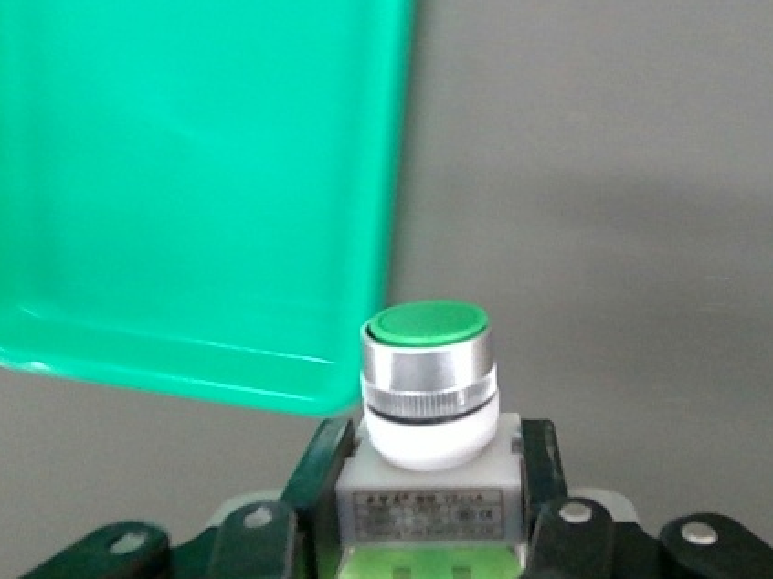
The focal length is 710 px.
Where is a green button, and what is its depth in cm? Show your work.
Location: (423, 324)
Edges: (370, 323), (487, 323)
Span in the image = 487 − 370 = 117 px
Actual span ≈ 2.5 cm
Depth = focal length × actual span / span in the image = 710 × 2.5 / 117 = 15.2 cm
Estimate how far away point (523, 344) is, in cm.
45.5
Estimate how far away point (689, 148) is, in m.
0.412
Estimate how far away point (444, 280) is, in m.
0.445
